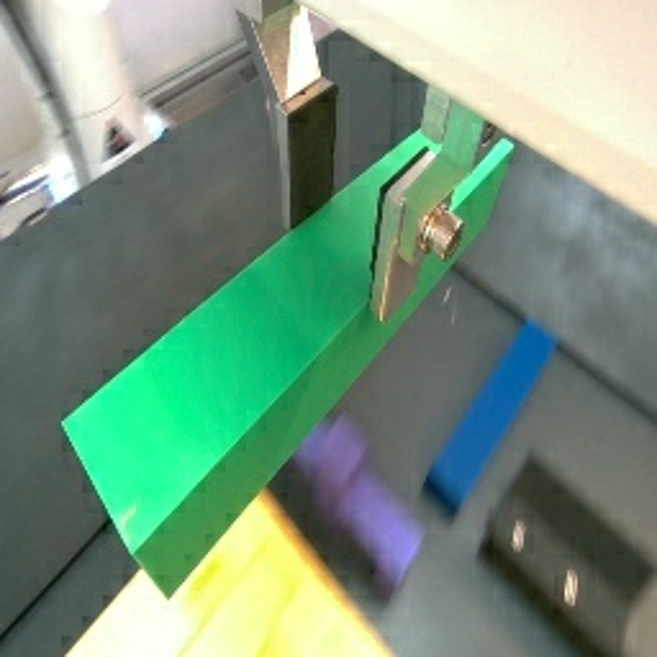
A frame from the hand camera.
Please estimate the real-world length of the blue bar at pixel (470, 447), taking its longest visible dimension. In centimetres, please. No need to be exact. about 20 centimetres
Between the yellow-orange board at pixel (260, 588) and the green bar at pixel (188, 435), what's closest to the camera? the green bar
